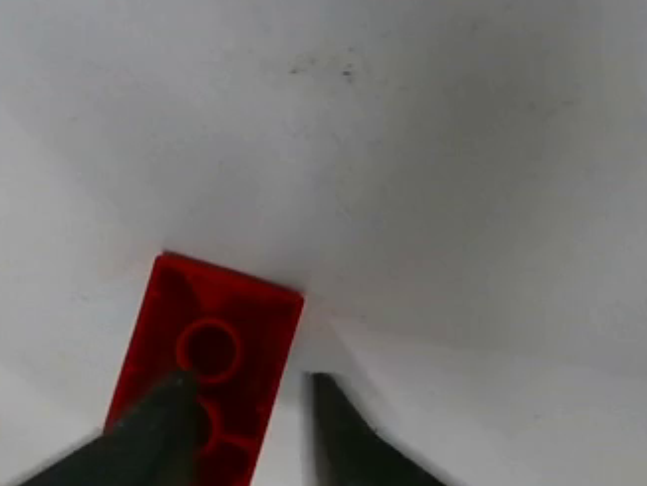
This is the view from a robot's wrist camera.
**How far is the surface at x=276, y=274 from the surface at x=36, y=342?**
Approximately 9.7 cm.

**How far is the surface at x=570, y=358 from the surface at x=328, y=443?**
Approximately 6.9 cm.

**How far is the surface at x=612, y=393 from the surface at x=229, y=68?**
Approximately 10.3 cm.

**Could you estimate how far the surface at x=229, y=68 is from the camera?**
It's about 11.0 cm away.

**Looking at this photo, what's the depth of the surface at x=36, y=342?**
About 21.4 cm.

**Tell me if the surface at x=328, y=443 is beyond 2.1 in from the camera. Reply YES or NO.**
YES.

